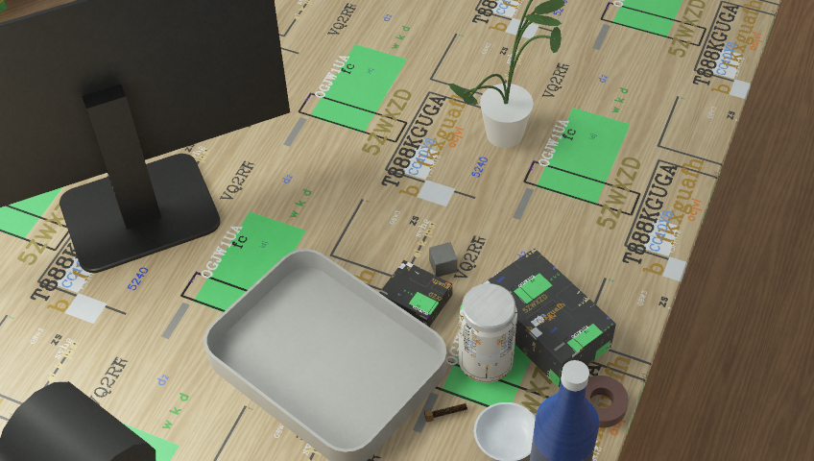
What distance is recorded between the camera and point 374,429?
168.2 centimetres

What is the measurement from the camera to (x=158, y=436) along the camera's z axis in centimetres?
168.6

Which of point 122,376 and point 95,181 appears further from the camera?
point 95,181

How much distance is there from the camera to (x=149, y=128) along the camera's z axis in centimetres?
178.4

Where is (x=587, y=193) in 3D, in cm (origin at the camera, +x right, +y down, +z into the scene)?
(28.0, -5.7, 192.3)

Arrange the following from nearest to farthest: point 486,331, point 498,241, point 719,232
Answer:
1. point 486,331
2. point 498,241
3. point 719,232

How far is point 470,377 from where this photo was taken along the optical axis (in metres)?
1.721

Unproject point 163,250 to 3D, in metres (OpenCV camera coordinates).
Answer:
(-0.367, 0.030, 1.872)

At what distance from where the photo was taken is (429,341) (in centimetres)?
175.0

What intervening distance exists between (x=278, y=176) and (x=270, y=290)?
8.68 inches

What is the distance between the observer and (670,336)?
8.560 feet

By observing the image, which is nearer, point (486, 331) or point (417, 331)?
point (486, 331)

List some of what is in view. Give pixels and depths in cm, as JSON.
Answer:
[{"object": "tray", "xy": [326, 355], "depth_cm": 175.3}, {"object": "bowl", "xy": [505, 431], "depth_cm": 167.5}]

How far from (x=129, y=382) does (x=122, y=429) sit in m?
0.598

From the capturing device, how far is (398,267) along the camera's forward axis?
1810 millimetres

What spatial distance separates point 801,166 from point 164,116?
5.489 feet

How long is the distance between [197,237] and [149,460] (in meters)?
0.742

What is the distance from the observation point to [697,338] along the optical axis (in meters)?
2.605
